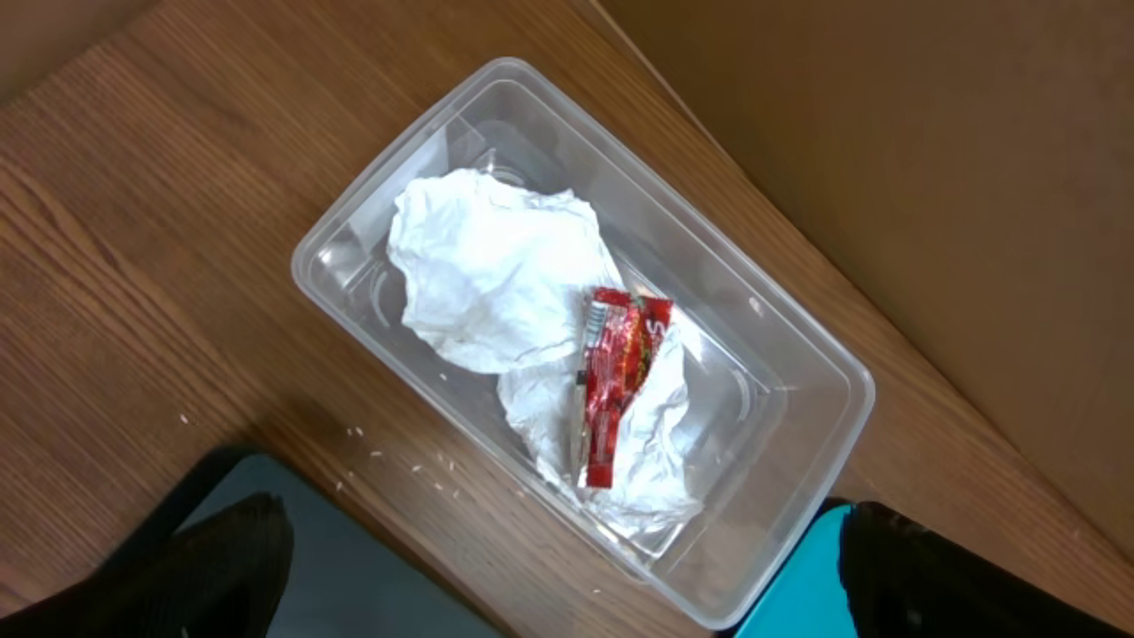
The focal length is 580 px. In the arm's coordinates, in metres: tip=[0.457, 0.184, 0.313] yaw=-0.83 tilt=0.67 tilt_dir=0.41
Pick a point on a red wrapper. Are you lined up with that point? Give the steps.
Red wrapper: pixel (628, 319)
Going straight down, the gripper lands at: (452, 443)
Error right in the picture ≈ 0.114 m
Error up in the picture ≈ 0.087 m
Picture right, in the arm's axes = (cos(yaw), sin(yaw)) = (cos(-0.83), sin(-0.83)) = (0.675, -0.738)
Picture up, in the arm's axes = (-sin(yaw), cos(yaw)) = (0.738, 0.675)
Move = error right · picture right + error up · picture up = 0.114 · (0.675, -0.738) + 0.087 · (0.738, 0.675) = (0.141, -0.025) m
Goal = tip + move = (0.457, 0.184) + (0.141, -0.025) = (0.598, 0.159) m
Length of the move = √(0.141² + (-0.025)²) = 0.143 m
Lined up (within 0.02 m)? 0.143 ≥ 0.02, so no
